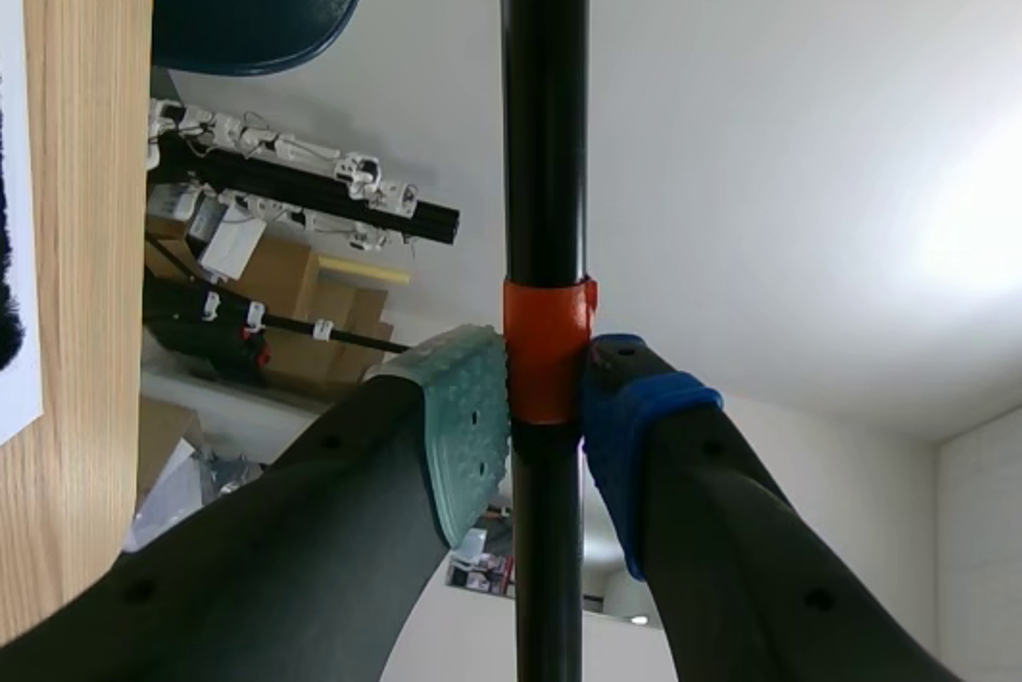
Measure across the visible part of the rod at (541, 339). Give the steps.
Actual span ≈ 1.2 cm
Edge pixels: (506, 340), (588, 339)
Apparent span = √((588 - 506)² + (340 - 339)²) = 82 px
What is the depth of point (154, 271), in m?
1.866
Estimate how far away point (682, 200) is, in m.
1.751
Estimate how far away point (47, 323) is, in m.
0.353
